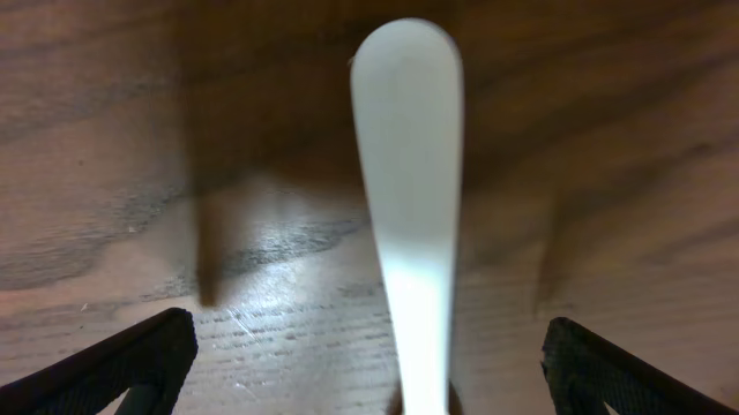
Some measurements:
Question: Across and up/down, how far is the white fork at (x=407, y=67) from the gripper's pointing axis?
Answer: 0.9 centimeters right, 6.5 centimeters up

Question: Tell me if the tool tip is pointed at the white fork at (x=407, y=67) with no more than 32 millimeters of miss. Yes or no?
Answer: no

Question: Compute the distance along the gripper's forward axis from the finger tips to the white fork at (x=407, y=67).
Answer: ~1.2 centimeters

